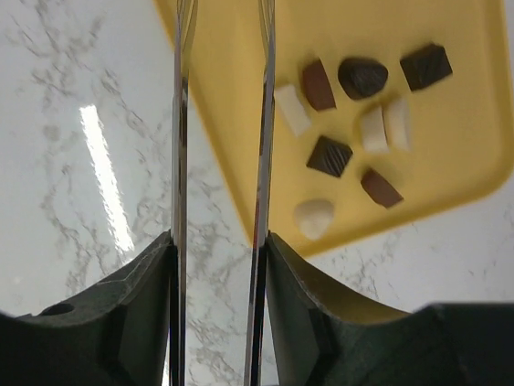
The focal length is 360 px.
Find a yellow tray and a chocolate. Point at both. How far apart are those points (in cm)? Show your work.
Yellow tray: at (380, 15), depth ≈ 25.1 cm
Chocolate: at (426, 66), depth ≈ 24.9 cm
Offset across the image ≈ 4.9 cm
Depth offset = 25.1 - 24.9 = 0.2 cm
Straight-line distance = √(offset across the image² + depth offset²) = √(4.9² + 0.2²) = 4.9 cm
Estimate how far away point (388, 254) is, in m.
0.315
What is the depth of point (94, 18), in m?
0.251
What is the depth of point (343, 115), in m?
0.273
